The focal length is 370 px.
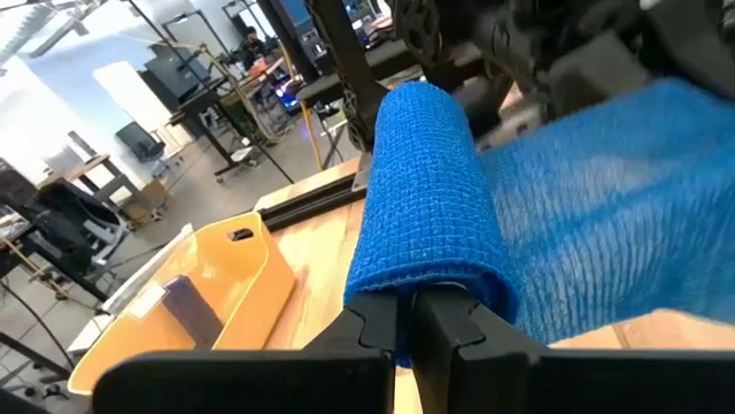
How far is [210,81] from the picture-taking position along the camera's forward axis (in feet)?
12.24

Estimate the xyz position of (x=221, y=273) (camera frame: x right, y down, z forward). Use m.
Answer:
(-0.244, 0.103, 0.607)

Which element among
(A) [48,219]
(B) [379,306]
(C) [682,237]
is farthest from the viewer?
(A) [48,219]

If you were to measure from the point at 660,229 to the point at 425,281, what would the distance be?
0.07m

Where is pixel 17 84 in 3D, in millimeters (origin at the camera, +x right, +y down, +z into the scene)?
(-3749, -1335, 3919)

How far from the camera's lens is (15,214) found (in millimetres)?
2191

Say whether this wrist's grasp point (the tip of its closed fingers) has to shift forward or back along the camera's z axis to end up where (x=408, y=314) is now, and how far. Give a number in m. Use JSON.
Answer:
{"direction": "back", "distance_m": 0.022}

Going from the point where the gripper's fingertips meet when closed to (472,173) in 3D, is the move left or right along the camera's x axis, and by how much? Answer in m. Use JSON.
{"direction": "right", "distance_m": 0.021}

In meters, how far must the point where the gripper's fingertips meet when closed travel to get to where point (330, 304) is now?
0.41

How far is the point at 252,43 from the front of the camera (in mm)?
4242

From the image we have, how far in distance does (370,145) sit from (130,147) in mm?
4908

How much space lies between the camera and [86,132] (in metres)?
4.23

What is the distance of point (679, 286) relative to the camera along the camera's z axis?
0.11m

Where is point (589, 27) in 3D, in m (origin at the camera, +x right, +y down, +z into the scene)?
(0.102, -0.085, 0.171)

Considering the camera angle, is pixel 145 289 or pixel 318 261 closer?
pixel 145 289

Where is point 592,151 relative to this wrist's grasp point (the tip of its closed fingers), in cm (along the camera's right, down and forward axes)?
(6.4, -3.9, 1.4)

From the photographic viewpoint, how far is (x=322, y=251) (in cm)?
61.5

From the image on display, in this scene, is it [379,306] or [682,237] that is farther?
[682,237]

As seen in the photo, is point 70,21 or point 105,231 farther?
point 70,21

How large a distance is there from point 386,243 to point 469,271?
0.02 metres

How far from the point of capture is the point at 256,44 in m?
4.29

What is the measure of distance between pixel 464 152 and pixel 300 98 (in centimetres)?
97.6

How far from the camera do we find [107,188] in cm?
377.1

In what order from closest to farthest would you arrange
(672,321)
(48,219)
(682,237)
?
(682,237), (672,321), (48,219)

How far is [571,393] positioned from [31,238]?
3.14 m

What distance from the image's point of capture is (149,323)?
515 mm
